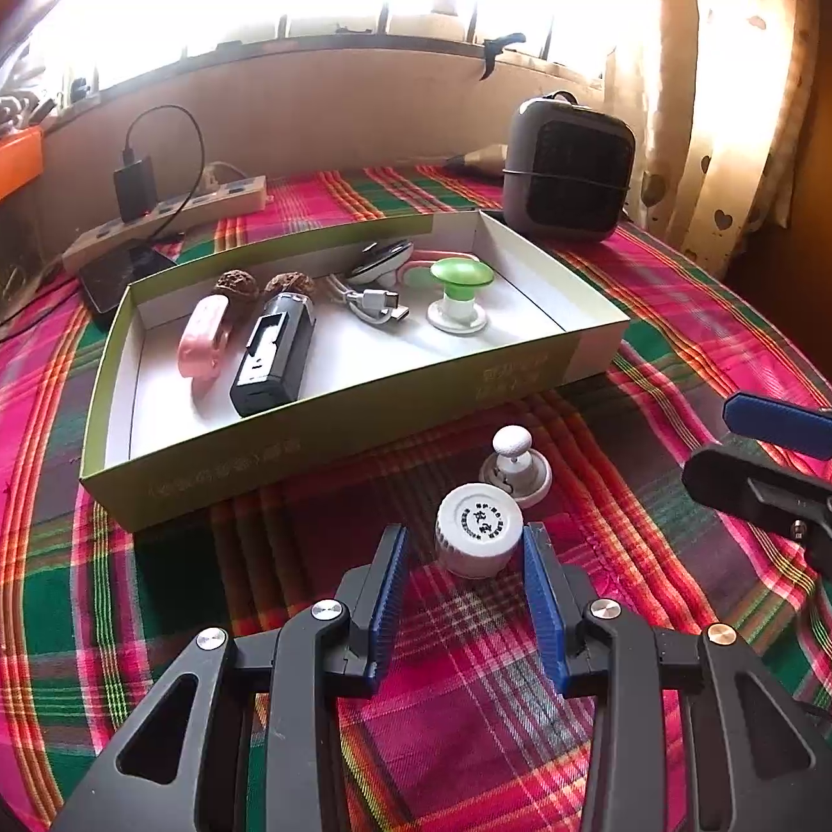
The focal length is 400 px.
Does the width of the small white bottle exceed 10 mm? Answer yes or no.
yes
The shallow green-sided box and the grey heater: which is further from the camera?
grey heater
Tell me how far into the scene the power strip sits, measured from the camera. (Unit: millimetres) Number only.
285
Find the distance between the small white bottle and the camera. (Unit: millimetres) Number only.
114
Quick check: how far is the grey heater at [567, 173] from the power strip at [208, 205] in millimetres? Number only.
344
